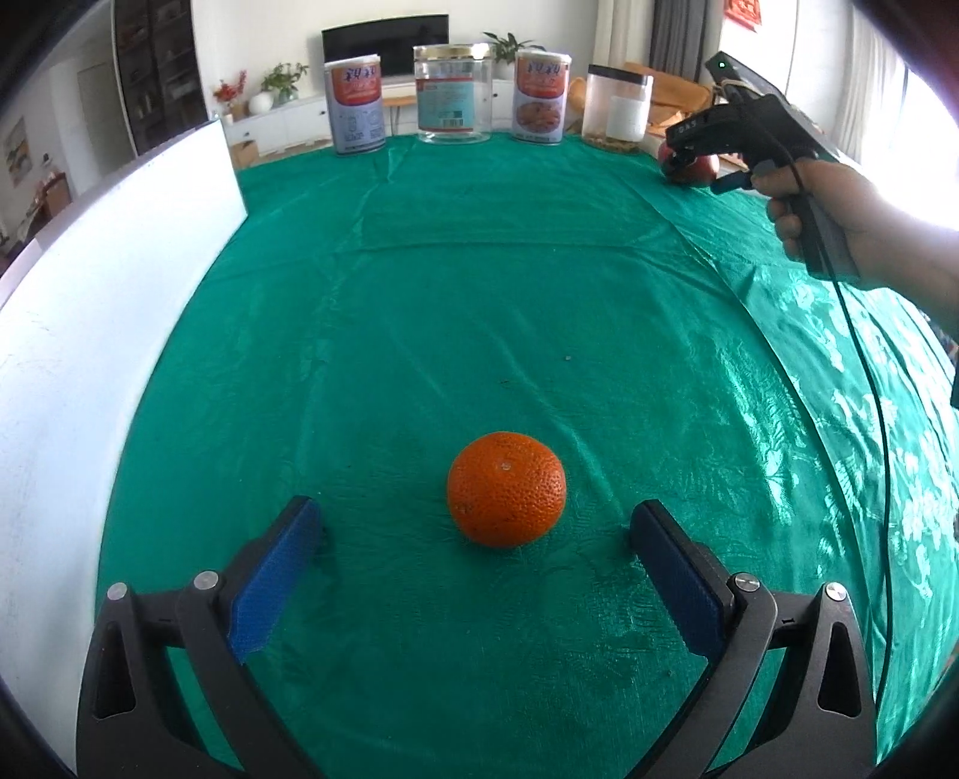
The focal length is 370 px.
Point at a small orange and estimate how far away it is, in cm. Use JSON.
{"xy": [504, 482], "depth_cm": 9.3}
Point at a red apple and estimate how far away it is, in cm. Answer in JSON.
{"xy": [700, 174], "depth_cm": 27.8}
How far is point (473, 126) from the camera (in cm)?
33.8
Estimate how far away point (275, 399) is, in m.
0.14
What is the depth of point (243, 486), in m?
0.12
